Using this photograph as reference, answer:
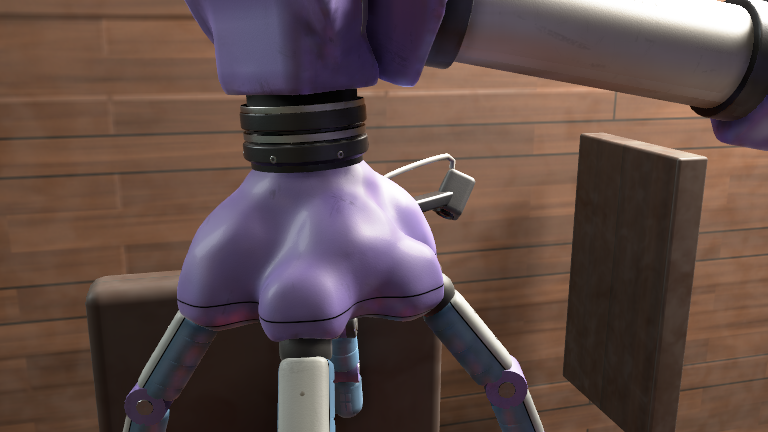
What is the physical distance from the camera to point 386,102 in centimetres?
121.6

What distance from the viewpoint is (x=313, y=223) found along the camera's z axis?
0.302 metres

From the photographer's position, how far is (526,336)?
140.7 cm

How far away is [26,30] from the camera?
1.044 metres

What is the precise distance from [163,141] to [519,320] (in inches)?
29.61

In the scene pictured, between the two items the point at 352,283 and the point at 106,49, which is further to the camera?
the point at 106,49

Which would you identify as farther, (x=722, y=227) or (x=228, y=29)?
(x=722, y=227)

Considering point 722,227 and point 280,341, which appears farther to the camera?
point 722,227

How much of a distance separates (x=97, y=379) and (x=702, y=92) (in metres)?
0.393

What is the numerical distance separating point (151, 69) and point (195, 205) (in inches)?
9.02

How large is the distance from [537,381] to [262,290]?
1239 millimetres

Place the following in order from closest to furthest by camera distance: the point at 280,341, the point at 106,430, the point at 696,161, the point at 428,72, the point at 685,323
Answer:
the point at 280,341
the point at 106,430
the point at 696,161
the point at 685,323
the point at 428,72

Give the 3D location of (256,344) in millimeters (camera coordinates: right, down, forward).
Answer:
(-86, 86, 471)

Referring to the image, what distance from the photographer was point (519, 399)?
0.358m

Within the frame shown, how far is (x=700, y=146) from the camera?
1408mm

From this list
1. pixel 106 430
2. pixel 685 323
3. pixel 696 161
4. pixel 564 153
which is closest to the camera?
pixel 106 430

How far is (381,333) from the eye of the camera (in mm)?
494

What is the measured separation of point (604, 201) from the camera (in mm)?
1175

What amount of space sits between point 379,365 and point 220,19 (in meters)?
0.278

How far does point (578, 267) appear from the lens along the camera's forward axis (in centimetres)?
126.9

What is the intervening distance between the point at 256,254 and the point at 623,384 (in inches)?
39.06

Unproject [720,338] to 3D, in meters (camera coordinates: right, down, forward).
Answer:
(0.739, 0.269, 1.542)

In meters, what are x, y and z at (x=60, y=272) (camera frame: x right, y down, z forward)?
(-0.525, 0.092, 1.141)
